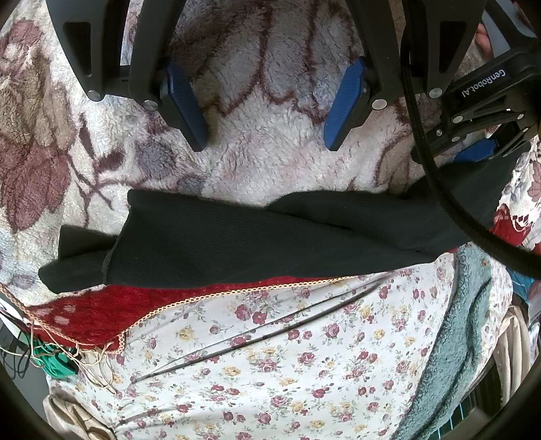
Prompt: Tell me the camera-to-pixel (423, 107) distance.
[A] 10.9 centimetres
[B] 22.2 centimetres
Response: A

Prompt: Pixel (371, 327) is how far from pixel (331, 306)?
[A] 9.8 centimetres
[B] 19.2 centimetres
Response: A

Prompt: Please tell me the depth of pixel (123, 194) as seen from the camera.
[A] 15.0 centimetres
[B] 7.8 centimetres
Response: A

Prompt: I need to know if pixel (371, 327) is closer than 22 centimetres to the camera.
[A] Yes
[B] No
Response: B

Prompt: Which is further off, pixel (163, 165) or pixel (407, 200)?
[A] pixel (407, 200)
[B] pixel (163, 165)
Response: A

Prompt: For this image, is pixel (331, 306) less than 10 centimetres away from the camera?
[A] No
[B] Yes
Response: A

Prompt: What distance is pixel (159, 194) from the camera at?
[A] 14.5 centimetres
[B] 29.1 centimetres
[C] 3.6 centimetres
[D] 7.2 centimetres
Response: A

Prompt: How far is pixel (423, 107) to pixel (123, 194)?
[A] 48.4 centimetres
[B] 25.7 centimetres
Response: B

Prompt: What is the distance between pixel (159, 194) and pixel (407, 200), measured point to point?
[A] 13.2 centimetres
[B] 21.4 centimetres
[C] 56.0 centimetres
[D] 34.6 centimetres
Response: B

